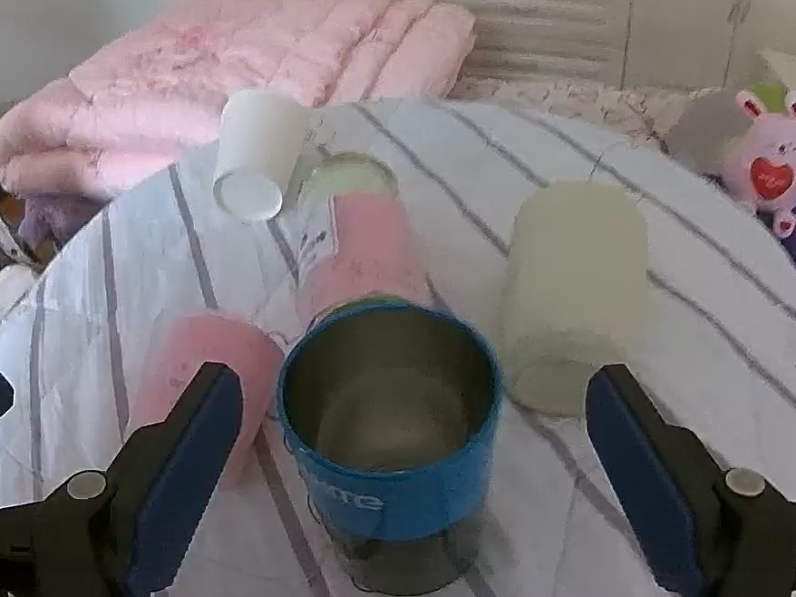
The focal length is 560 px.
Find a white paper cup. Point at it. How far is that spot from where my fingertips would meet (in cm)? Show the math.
Where the fingertips would meet: pixel (416, 382), depth: about 12.9 cm
White paper cup: pixel (263, 128), depth: about 39.9 cm
Forward = object depth - fingertip depth = 39.9 - 12.9 = 27.0 cm
Right of the fingertips: about -11.0 cm
Down from the fingertips: about -11.0 cm
Distance = sqrt(forward^2 + right^2 + down^2) = sqrt(27.0^2 + (-11.0)^2 + (-11.0)^2) = 31.2 cm
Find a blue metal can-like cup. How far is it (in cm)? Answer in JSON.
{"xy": [393, 496], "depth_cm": 13.7}
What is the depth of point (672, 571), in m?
0.07
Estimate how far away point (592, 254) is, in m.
0.26
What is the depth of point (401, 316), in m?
0.18
